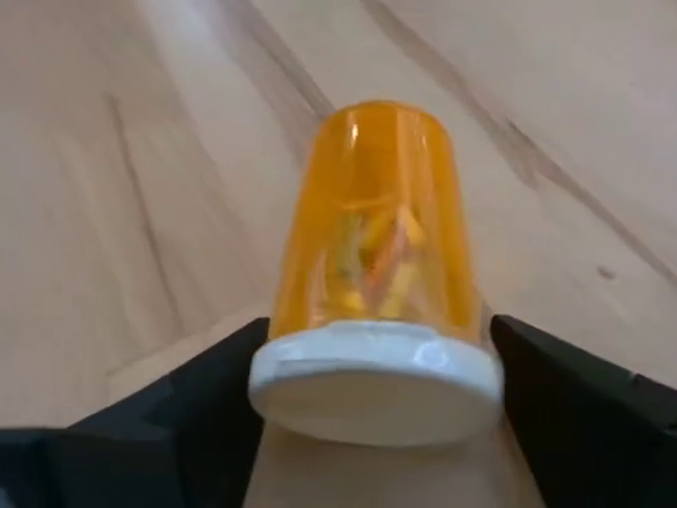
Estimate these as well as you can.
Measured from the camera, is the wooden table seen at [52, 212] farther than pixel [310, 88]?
Nope.

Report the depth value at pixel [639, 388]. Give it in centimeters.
I'd estimate 6.9 centimeters.

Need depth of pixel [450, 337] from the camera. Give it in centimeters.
Roughly 7.7 centimeters.

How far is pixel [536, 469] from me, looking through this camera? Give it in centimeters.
About 8.7 centimeters.

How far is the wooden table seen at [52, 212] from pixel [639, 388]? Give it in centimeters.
They're about 16.3 centimeters apart.

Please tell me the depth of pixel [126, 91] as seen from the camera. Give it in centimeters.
The depth is 17.9 centimeters.

